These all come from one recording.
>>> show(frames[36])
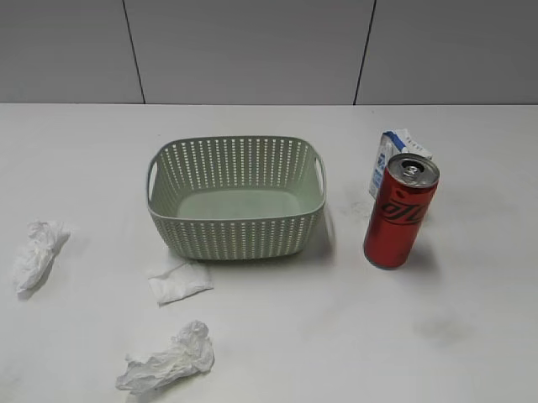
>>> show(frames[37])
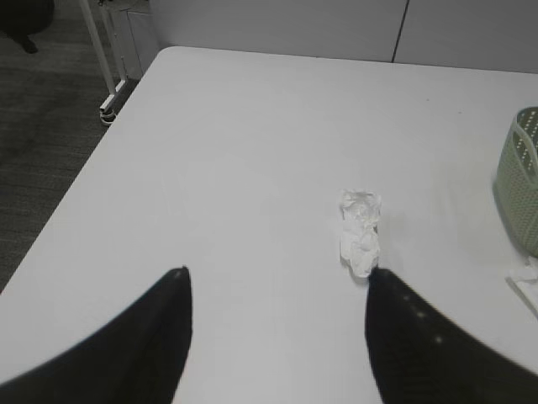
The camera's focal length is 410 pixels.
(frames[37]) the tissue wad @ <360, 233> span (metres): 0.095
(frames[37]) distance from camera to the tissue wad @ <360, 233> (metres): 0.425
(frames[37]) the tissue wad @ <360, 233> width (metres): 0.037
